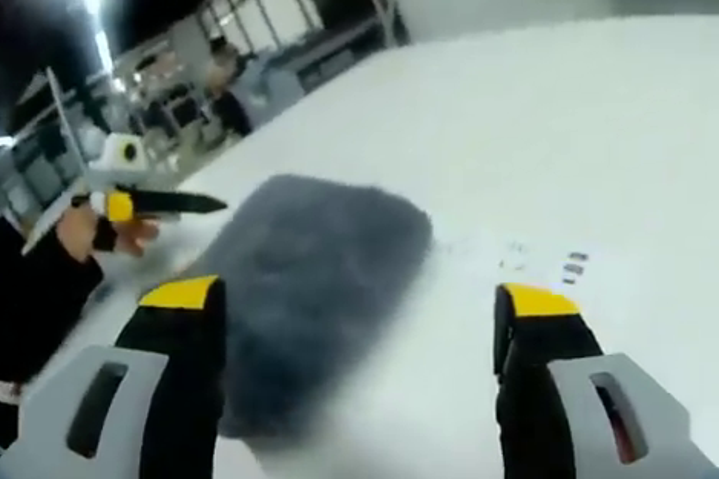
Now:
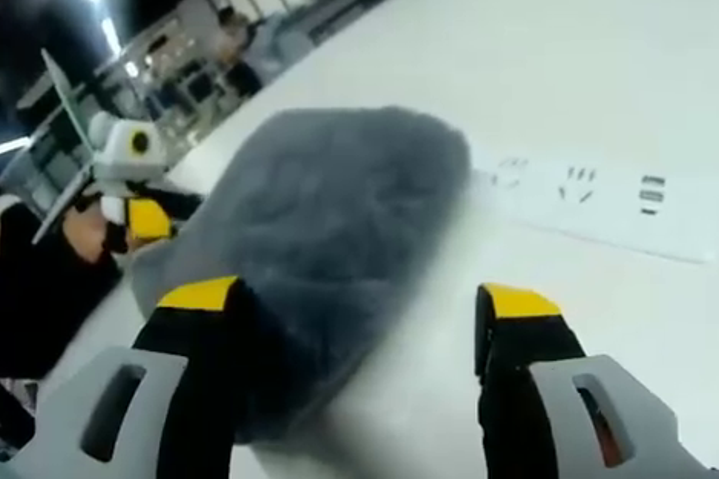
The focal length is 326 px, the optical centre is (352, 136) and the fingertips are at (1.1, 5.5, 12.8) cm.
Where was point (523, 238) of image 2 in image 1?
[467, 307]
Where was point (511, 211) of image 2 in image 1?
[461, 278]
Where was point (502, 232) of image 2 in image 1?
[452, 296]
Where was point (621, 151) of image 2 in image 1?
[570, 226]
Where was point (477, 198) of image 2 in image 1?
[435, 266]
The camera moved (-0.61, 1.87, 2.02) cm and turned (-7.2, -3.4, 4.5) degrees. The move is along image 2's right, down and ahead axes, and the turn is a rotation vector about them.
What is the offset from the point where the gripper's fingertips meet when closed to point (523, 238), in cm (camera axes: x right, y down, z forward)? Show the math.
In image 1: (467, 307)
Lens distortion: too large to triangulate
Depth by eye ≈ 15.4 cm
Right of the camera ≈ 9.4 cm
Down from the camera ≈ 5.6 cm
Offset = (right, down, depth) - fingertips = (9.4, 5.6, 15.4) - (1.1, 5.5, 12.8) = (8.3, 0.1, 2.6) cm
Between the fingers? no
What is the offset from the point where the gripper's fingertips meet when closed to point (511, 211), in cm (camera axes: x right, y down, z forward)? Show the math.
In image 1: (461, 278)
Lens distortion: too large to triangulate
Depth by eye ≈ 17.3 cm
Right of the camera ≈ 9.4 cm
Down from the camera ≈ 4.4 cm
Offset = (right, down, depth) - fingertips = (9.4, 4.4, 17.3) - (1.1, 5.5, 12.8) = (8.3, -1.1, 4.5) cm
Between the fingers? no
